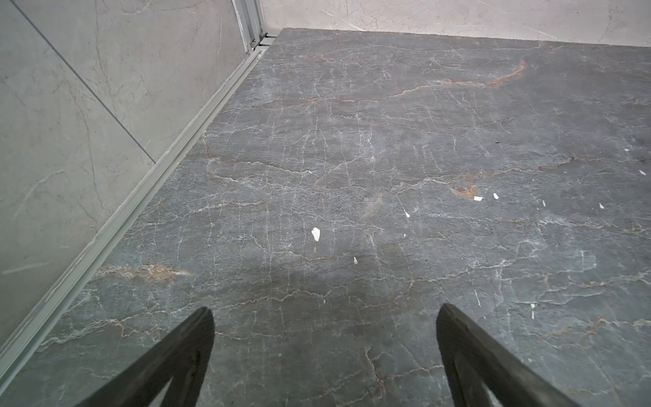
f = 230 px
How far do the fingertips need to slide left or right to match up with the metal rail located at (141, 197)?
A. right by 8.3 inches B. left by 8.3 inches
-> B
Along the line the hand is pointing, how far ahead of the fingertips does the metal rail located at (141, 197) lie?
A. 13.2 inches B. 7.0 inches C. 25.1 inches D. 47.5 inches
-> B
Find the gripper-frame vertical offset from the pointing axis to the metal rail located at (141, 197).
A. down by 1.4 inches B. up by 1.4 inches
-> A
